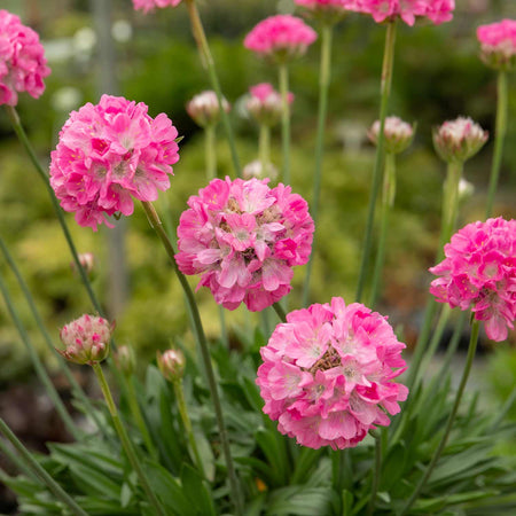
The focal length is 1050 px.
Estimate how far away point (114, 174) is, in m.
0.262
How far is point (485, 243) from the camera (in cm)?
27.3
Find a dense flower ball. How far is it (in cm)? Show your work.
Pixel: (331, 374)
Opposite edges: (280, 430), (383, 317)
Size in the image = √((383 - 280)² + (430 - 317)²) = 153 px
Actual size ≈ 3.8 cm
Depth = focal length × actual size / size in the image = 1050 × 3.8 / 153 = 26.1 cm
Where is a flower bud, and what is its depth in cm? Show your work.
Pixel: (459, 139)
Opposite edges: (435, 146), (487, 133)
Size in the image = √((487 - 435)² + (146 - 133)²) = 54 px
Actual size ≈ 1.8 cm
Depth = focal length × actual size / size in the image = 1050 × 1.8 / 54 = 35.0 cm
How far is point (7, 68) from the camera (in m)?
0.321
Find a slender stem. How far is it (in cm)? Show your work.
Pixel: (319, 139)
Opposite edges: (305, 304), (328, 24)
Size in the image = √((328 - 305)² + (304 - 24)²) = 281 px
Actual size ≈ 10.5 cm
Depth = focal length × actual size / size in the image = 1050 × 10.5 / 281 = 39.2 cm
